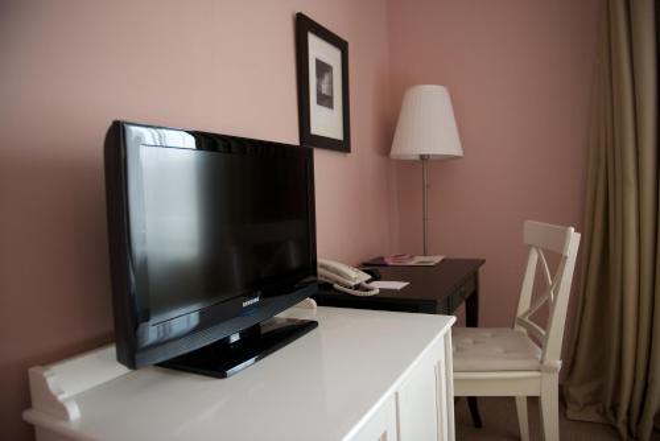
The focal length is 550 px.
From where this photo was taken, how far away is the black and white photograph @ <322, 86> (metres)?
roughly 2.04 m
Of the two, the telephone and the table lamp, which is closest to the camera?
the telephone
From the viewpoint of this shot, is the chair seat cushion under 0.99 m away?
no
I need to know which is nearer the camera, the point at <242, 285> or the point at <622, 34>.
the point at <242, 285>
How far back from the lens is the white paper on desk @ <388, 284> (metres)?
roughly 1.80 m
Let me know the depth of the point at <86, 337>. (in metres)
roughly 1.24 m
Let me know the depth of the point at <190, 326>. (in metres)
roughly 1.19 m
